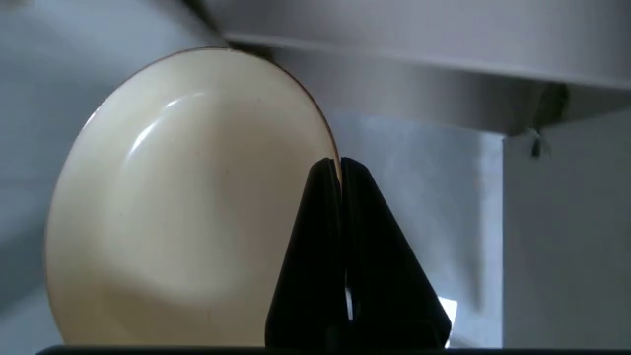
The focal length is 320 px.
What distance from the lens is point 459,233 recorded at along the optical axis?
69.2 centimetres

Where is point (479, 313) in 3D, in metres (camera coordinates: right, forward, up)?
(0.354, 0.680, -0.291)

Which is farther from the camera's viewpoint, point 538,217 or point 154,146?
point 538,217

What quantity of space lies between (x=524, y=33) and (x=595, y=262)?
268mm

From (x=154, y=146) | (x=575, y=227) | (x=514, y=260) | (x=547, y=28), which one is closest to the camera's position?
(x=154, y=146)

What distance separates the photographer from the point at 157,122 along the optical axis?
203 mm

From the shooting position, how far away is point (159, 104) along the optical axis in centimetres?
19.8

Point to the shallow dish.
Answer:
[177, 217]

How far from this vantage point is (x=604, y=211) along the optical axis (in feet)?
1.124

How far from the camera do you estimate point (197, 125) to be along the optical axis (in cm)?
19.7

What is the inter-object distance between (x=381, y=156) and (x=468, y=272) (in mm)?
313

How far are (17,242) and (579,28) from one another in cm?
90.7

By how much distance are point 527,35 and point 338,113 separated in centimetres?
47.3

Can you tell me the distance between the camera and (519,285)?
1.718ft

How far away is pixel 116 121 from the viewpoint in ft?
0.628

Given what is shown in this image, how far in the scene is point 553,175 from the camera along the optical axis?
1.424 feet

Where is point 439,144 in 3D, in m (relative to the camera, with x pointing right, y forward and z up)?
(0.276, 0.706, 0.072)
